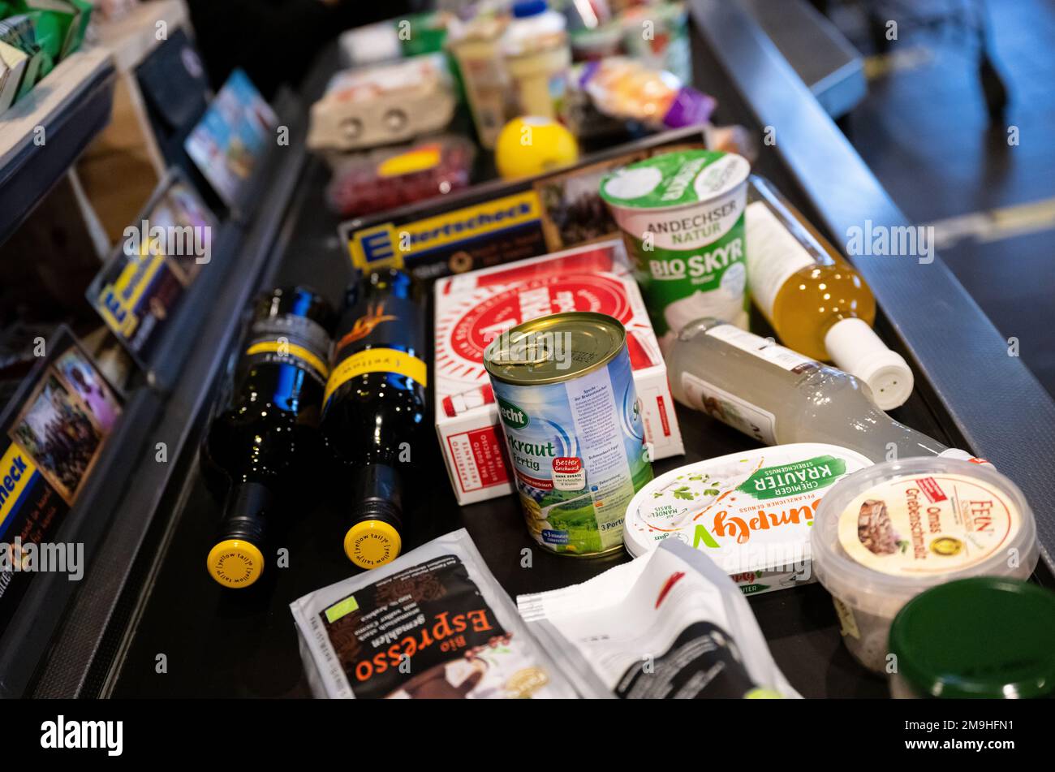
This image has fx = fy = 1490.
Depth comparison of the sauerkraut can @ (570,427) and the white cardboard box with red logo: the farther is the white cardboard box with red logo.
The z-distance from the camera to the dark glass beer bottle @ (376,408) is 33.1 in.
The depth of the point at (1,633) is 31.5 in.
